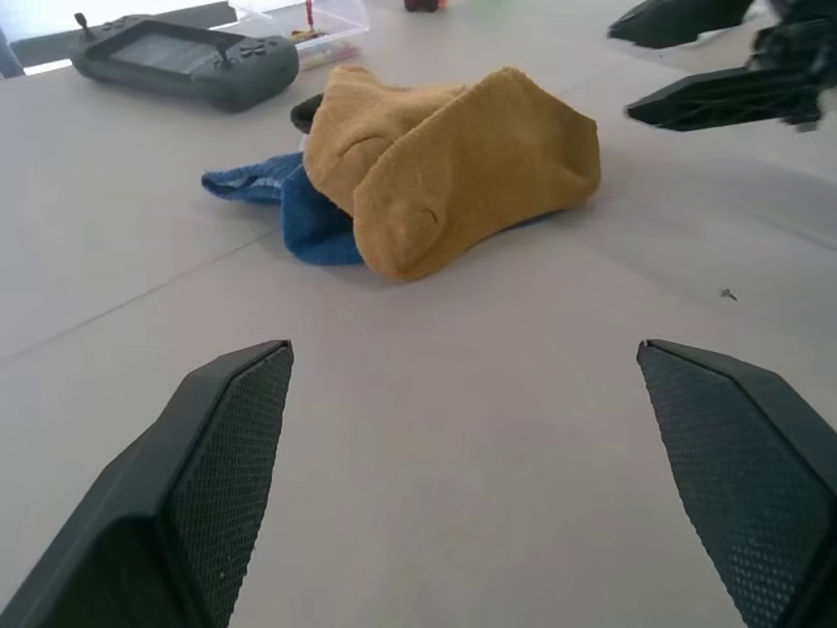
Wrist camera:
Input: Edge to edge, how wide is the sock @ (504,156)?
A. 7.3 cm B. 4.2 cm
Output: A.
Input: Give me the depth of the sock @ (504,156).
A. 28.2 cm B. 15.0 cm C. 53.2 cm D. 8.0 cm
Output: A.
